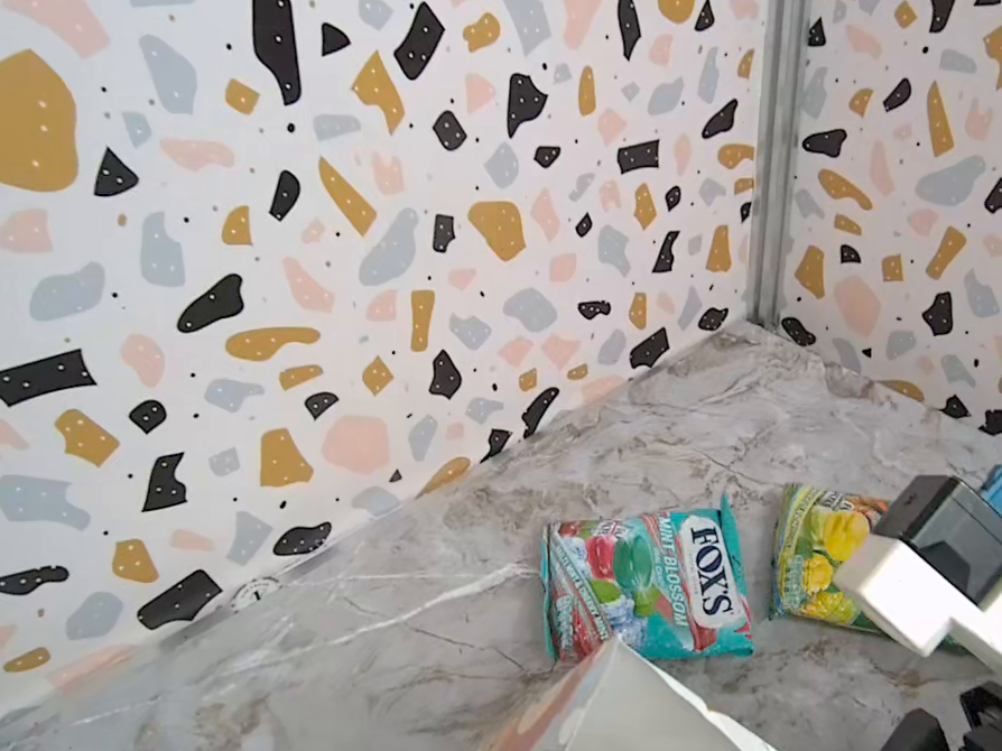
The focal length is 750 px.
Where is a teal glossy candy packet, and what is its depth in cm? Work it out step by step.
Pixel: (645, 576)
Endpoints: (546, 603), (742, 575)
Apparent span = √((742 - 546)² + (603 - 575)²) = 198 px
Physical span ≈ 14.2 cm
Distance = focal length × physical span / apparent span = 750 × 14.2 / 198 = 53.8 cm
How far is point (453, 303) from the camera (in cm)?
63.5
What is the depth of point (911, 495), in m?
0.238
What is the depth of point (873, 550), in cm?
23.6
